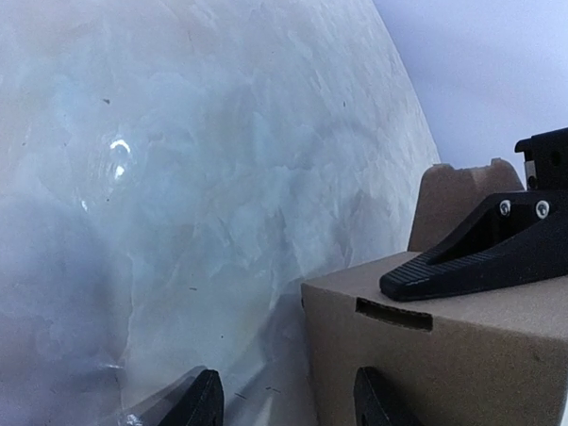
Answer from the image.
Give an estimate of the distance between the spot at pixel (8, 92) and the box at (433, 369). 12.9 cm
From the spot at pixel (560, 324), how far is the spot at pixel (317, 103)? 17.1 cm
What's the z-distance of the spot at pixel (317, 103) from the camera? 19.0 cm
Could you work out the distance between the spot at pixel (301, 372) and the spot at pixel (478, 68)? 53.5 cm
